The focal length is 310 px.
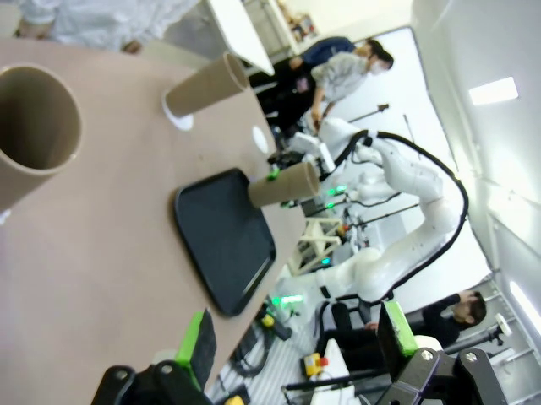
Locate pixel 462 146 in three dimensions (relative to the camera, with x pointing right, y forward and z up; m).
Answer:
(2.249, 3.088, 0.715)

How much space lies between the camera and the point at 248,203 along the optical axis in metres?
0.790

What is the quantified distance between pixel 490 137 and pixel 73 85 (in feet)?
11.182

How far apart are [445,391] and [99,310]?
1.190 feet

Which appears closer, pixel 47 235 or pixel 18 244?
pixel 18 244

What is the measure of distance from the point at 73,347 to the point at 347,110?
322.4 centimetres

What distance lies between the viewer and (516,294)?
2780mm

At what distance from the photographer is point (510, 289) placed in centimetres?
301.0

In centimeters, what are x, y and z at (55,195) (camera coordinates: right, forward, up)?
(-25.8, 30.9, 1.5)

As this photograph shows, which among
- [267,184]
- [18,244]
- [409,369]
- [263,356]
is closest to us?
[409,369]

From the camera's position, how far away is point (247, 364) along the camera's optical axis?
0.782 m

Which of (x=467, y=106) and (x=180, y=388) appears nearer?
(x=180, y=388)

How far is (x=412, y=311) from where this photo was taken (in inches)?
128.20

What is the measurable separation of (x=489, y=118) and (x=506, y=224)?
4.014ft

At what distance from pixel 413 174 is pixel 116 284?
807mm

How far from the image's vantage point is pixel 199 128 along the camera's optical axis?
68.2 centimetres

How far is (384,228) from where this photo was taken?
2.723m

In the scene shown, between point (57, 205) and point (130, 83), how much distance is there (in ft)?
0.963

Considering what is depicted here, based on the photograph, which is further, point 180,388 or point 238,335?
point 238,335

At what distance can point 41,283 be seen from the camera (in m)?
0.260

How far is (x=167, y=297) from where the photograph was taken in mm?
434

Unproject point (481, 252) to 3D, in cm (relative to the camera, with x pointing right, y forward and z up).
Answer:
(239.1, 291.4, -51.4)

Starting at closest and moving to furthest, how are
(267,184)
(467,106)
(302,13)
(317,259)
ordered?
(267,184)
(317,259)
(467,106)
(302,13)
